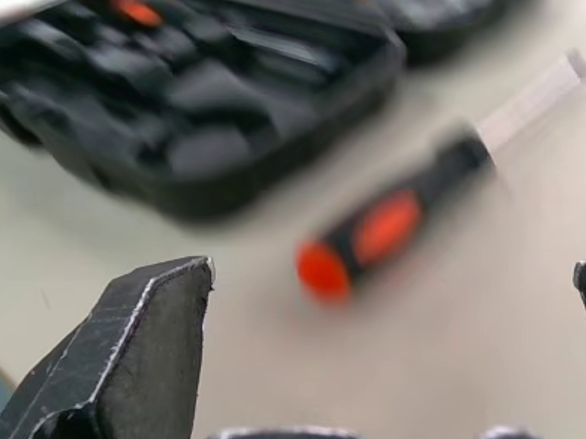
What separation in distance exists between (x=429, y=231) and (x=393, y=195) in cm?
3.2

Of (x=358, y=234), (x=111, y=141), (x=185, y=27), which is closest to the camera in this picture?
(x=358, y=234)

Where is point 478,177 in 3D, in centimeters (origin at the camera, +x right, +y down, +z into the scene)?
(7.2, -1.6, 22.3)

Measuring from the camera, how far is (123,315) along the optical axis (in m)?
0.075

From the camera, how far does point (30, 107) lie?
291 millimetres

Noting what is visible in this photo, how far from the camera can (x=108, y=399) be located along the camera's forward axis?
62mm

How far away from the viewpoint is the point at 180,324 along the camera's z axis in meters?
0.088

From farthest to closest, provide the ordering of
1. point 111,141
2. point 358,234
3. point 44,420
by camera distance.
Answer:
point 111,141 > point 358,234 > point 44,420

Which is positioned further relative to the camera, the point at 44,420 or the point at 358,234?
the point at 358,234

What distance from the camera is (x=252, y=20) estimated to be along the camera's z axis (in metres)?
0.340

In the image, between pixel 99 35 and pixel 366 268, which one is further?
pixel 99 35

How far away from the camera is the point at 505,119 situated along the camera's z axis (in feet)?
0.867

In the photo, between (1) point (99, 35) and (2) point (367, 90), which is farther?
(1) point (99, 35)

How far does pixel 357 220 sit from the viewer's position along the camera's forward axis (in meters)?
0.187

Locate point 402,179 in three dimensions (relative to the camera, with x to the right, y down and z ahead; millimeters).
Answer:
(39, -14, 205)

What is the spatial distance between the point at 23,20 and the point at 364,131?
22.3 centimetres

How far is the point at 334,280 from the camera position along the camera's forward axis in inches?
7.26

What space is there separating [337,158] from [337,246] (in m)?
0.097

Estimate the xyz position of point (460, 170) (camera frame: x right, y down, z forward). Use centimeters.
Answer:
(6.2, -1.8, 21.2)

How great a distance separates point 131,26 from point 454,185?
0.837 feet

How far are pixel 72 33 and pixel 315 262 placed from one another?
0.873ft

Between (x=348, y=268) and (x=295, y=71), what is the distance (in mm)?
152

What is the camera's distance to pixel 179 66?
0.317 m
